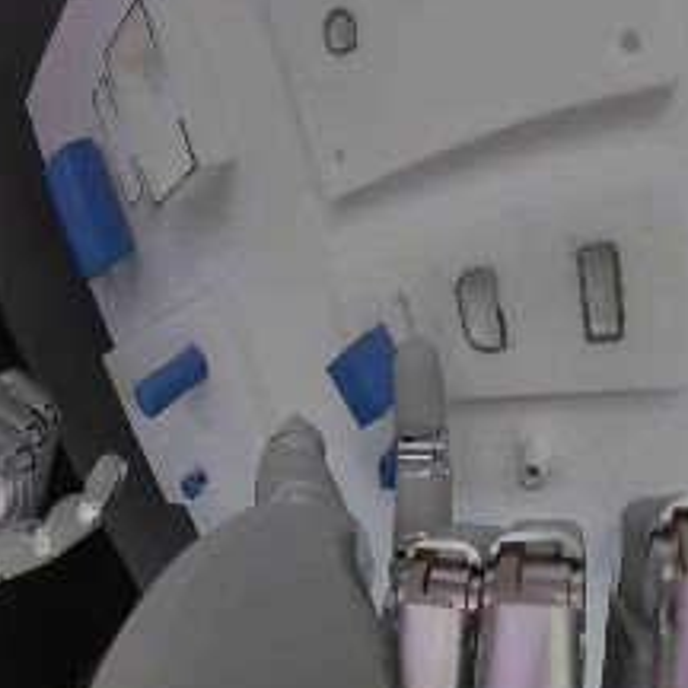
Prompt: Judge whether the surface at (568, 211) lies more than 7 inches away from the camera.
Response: No

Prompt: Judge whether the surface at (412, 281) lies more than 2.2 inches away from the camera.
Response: Yes

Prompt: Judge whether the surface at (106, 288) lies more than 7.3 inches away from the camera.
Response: Yes

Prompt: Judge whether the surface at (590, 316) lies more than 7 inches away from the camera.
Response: No

